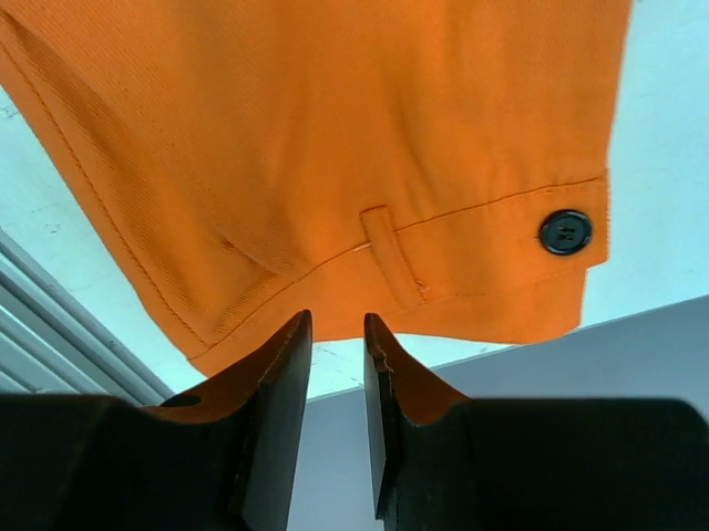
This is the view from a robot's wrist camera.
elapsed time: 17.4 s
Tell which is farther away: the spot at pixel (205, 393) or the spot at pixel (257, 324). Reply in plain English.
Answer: The spot at pixel (257, 324), by depth.
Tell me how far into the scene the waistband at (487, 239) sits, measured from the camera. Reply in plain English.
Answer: The depth is 7.3 in.
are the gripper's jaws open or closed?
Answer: open, with a gap between them
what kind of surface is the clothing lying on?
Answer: a pale, whitish flat surface
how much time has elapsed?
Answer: 17.4 seconds
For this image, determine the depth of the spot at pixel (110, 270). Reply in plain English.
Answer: Around 8.8 in.
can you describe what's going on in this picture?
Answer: an orange garment with a stitched band, a fabric loop and a dark button is spread on a pale flat surface. two dark gripper fingers reach in from the bottom, close to the edge of the fabric. there's a ridged, light grey strip on the left and a plain grey area at the lower right.
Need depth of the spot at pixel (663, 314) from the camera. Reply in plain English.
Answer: About 9.8 in from the camera.
